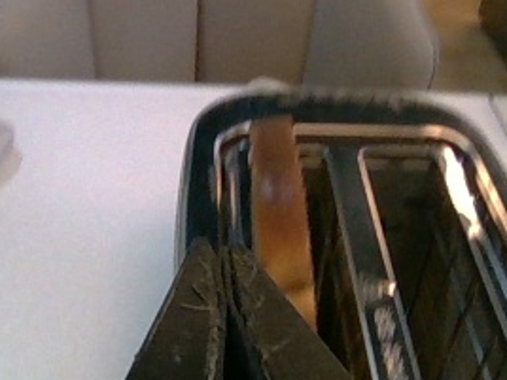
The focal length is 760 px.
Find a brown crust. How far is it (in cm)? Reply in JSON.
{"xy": [269, 205], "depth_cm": 29.8}
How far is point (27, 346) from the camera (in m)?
0.502
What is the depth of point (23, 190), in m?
0.628
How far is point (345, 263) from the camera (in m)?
0.314
